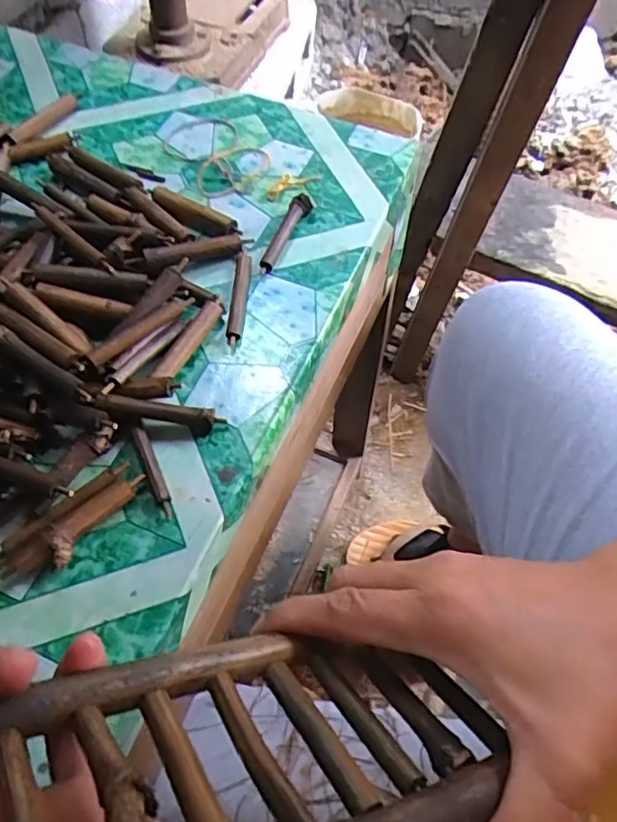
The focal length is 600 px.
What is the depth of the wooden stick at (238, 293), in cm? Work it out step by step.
Endpoints: (246, 251), (232, 347)
Physical size ≈ 6.0 cm
Apparent size = sqrt((246 - 232)^2 + (347 - 251)^2) = 97 px
Depth = focal length * physical size / apparent size = 600 * 6.0 / 97 = 37.1 cm
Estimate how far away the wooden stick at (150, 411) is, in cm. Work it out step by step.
Endpoints: (90, 402), (225, 422)
Physical size ≈ 7.3 cm
Apparent size = sqrt((225 - 90)^2 + (422 - 402)^2) = 136 px
Depth = focal length * physical size / apparent size = 600 * 7.3 / 136 = 32.2 cm
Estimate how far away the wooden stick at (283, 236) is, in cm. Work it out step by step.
Endpoints: (308, 195), (260, 268)
Physical size ≈ 5.7 cm
Apparent size = sqrt((308 - 260)^2 + (268 - 195)^2) = 87 px
Depth = focal length * physical size / apparent size = 600 * 5.7 / 87 = 39.3 cm
